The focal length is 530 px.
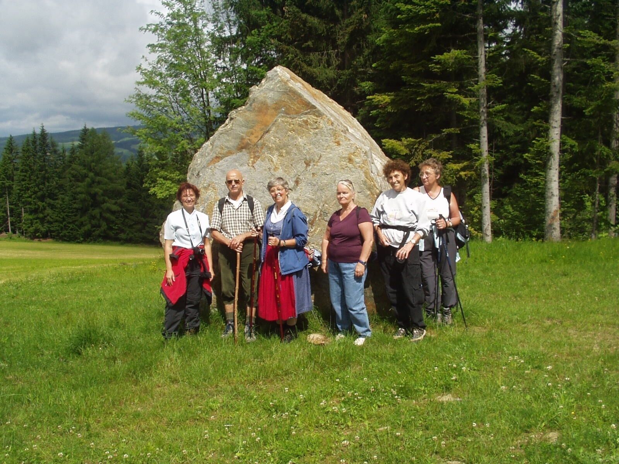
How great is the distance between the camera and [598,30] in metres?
20.9

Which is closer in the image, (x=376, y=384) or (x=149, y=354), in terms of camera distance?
(x=376, y=384)

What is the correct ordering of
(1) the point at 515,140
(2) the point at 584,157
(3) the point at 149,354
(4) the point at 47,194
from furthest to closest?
(4) the point at 47,194 > (1) the point at 515,140 > (2) the point at 584,157 > (3) the point at 149,354

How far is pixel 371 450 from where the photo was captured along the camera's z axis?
3.90m

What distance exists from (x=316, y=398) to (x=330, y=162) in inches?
145

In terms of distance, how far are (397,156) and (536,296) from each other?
465 inches

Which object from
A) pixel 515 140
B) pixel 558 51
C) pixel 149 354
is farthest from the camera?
pixel 515 140

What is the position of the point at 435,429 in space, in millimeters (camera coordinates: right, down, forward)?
(988, 1550, 4129)

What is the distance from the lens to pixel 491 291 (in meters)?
9.82

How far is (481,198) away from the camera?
1847 cm

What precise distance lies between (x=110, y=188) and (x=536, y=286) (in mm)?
58412

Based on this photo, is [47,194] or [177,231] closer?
[177,231]

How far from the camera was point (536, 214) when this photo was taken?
2052cm

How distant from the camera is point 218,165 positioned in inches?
305

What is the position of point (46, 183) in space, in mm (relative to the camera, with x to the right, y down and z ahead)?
(-31271, -5776, 62594)

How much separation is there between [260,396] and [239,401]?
20 centimetres

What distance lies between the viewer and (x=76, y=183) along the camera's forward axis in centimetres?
6050

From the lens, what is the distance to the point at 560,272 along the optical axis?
11258mm

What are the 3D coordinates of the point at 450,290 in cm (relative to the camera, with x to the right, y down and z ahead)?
(189, 79, 704)

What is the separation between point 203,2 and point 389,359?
29600 mm

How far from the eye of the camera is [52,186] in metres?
62.0

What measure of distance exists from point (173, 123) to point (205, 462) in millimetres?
27587

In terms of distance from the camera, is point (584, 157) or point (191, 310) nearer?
point (191, 310)
